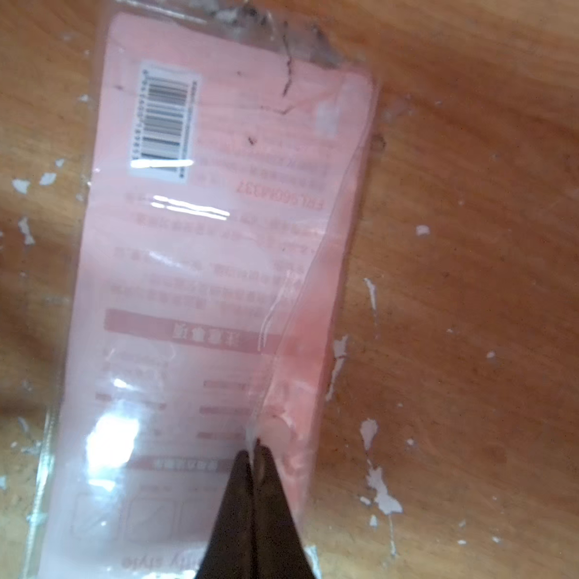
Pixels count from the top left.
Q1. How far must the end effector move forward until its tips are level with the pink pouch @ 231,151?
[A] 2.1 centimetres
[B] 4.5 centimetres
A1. B

